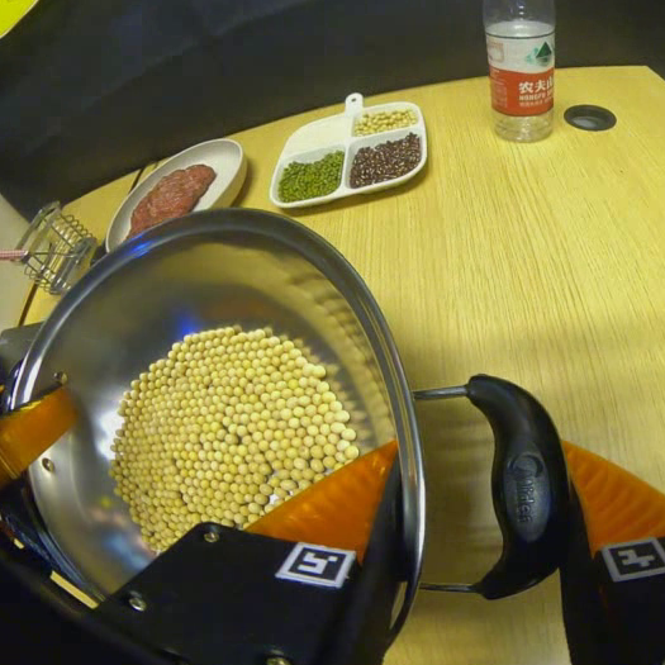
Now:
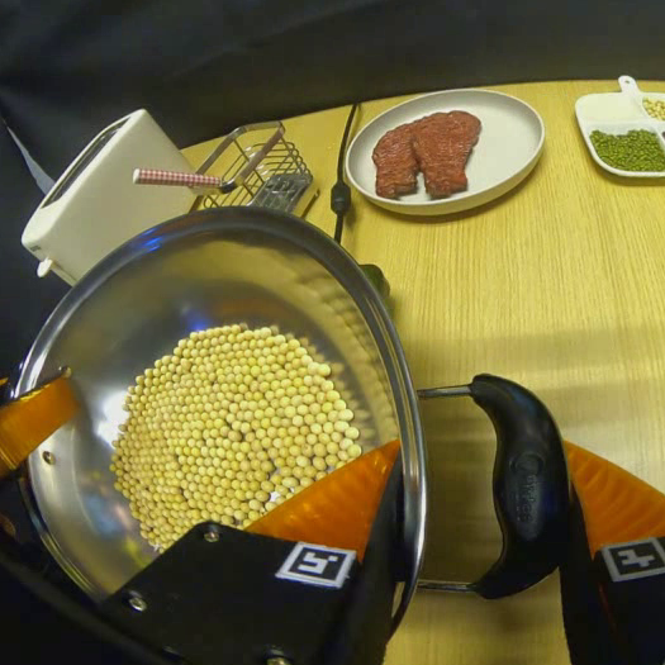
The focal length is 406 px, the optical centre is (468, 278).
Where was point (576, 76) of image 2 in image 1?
[318, 104]
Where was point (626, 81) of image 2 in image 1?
[352, 99]
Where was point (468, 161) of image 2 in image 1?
hidden
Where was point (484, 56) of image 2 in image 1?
[232, 103]
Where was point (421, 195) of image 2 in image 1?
hidden
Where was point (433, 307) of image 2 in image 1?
hidden
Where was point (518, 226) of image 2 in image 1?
hidden
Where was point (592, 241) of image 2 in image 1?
hidden
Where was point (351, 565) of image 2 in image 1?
on the gripper
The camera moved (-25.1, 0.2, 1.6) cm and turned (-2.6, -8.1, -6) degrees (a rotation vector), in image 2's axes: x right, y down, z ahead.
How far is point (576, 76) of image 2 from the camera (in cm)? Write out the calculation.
Same point in image 1: (318, 104)
Lens distortion: too large to triangulate
Depth ≈ 47.1 cm
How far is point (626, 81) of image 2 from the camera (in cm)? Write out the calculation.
Same point in image 1: (352, 99)
Lens distortion: too large to triangulate
Depth ≈ 43.4 cm
